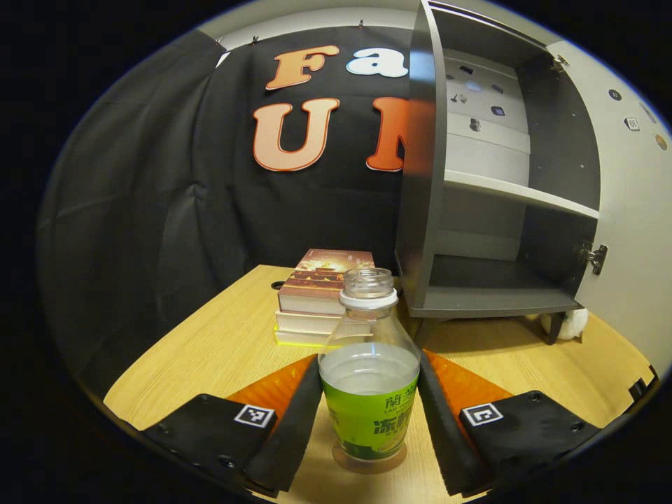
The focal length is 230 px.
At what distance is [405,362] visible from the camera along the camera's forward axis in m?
0.10

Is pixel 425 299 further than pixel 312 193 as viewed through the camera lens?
No

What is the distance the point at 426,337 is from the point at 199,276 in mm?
846

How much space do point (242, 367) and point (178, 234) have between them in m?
0.63

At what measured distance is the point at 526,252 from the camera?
45.4 centimetres

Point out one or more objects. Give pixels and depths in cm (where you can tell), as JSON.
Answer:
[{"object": "coaster", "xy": [369, 463]}, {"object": "cabinet", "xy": [481, 210], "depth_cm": 47.9}, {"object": "light wooden tabletop", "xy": [216, 349], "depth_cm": 35.3}]

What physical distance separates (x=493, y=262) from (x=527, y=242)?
129mm

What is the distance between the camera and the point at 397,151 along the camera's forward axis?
0.63 meters

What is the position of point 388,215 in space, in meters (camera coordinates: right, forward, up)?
(0.169, 0.701, 0.136)

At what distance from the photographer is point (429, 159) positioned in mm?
257

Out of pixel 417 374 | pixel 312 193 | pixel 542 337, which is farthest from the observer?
pixel 312 193

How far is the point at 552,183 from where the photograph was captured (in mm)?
331

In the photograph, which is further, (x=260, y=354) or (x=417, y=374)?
(x=260, y=354)

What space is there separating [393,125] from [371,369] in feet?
2.48

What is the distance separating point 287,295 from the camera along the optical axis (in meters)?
0.38

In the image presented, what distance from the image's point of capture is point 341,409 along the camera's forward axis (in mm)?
102

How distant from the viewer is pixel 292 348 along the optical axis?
1.279 ft

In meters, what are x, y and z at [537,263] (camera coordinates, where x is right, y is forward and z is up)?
(0.512, 0.402, -0.033)
